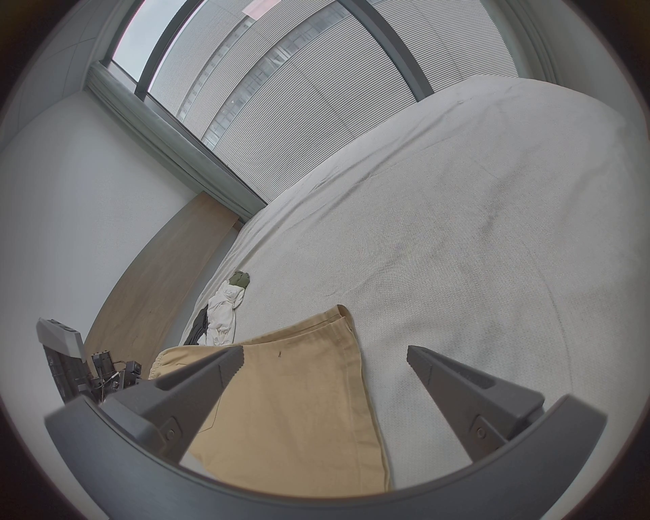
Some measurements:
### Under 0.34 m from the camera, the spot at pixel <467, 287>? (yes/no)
Yes.

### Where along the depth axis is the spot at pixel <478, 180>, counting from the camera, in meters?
The depth is 0.190 m.

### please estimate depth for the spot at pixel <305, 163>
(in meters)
1.131 m, roughly.

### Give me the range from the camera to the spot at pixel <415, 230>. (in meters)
The spot at pixel <415, 230> sits about 0.226 m away.

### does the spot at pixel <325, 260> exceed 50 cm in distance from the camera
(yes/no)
No.

